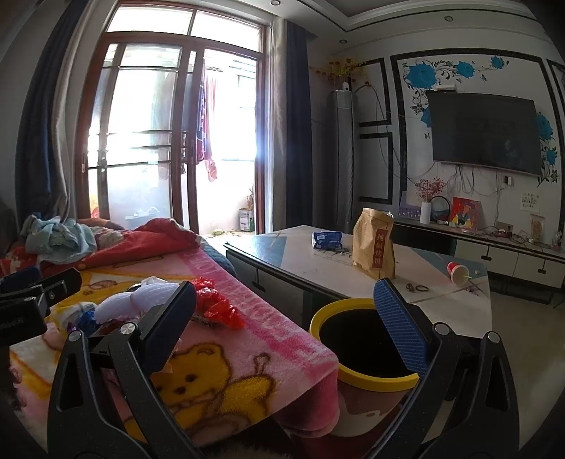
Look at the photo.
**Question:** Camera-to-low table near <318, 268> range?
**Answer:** approximately 86.4 cm

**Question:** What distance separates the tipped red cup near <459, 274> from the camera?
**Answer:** approximately 60.3 cm

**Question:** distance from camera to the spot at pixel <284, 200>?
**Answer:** approximately 203.3 cm

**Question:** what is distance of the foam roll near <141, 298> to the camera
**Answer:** approximately 22.0 cm

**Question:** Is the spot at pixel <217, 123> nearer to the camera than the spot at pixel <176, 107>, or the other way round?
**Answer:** the spot at pixel <176, 107>

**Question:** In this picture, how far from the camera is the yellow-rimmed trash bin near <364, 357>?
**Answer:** approximately 44.2 cm

